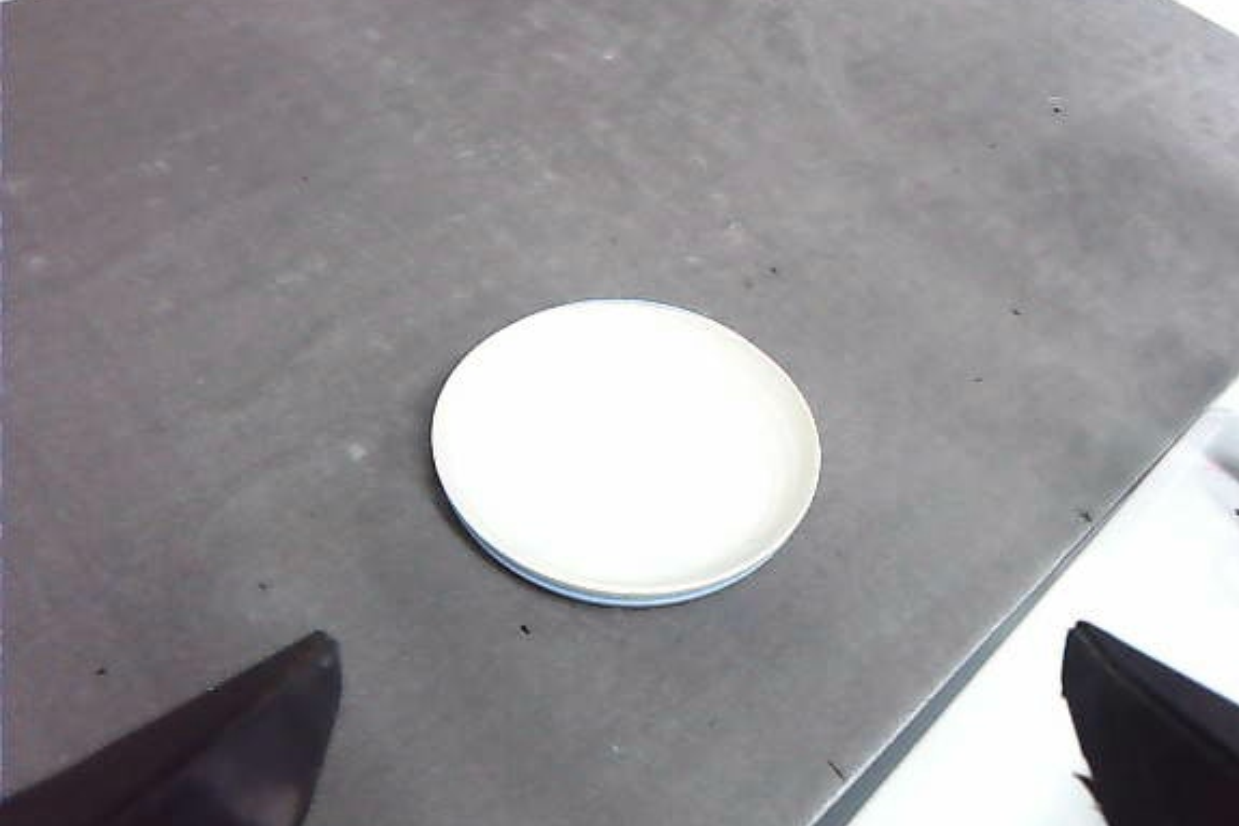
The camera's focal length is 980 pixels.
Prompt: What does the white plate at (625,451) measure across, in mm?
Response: 207 millimeters

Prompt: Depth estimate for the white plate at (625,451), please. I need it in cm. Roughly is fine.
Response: 53 centimeters

